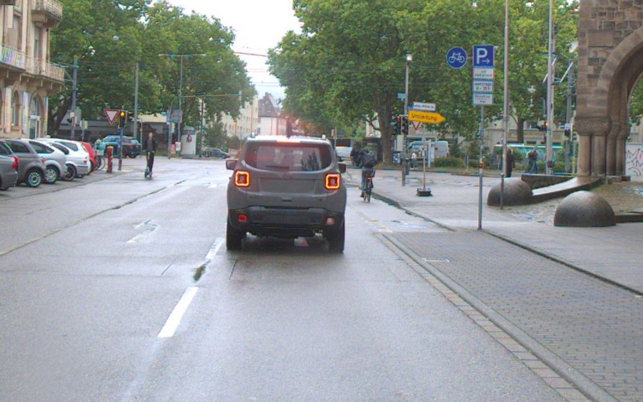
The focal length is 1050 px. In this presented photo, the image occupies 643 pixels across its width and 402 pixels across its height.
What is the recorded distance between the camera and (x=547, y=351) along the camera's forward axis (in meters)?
8.10

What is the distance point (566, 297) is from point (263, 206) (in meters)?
5.19

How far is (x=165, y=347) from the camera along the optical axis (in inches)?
311

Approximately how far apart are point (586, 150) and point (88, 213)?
18.2 m

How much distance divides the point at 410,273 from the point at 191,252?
10.9 feet

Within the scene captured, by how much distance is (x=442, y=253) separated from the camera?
15.7 meters

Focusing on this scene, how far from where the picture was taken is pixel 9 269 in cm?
1253

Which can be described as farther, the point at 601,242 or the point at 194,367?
the point at 601,242

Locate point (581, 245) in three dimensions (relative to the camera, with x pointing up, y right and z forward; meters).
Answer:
(-0.68, 4.16, 16.88)

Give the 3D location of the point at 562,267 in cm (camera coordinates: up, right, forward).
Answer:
(-85, 325, 1424)

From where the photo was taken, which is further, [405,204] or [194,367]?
[405,204]

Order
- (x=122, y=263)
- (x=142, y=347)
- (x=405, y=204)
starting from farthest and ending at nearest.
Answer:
(x=405, y=204) → (x=122, y=263) → (x=142, y=347)

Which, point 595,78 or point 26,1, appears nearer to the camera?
point 595,78

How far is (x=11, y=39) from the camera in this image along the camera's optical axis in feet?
176

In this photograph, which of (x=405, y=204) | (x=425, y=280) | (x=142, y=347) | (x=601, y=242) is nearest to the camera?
(x=142, y=347)

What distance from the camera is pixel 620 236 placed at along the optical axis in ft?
61.2

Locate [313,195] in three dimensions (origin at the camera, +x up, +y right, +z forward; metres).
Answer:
(0.07, -0.12, 15.09)

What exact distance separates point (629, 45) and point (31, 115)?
37.8 m

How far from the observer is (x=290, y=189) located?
15082 millimetres

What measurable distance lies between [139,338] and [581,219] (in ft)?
51.1

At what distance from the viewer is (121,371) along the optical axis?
22.8ft

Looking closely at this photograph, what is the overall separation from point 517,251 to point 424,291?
506 centimetres

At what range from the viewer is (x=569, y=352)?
25.9 ft
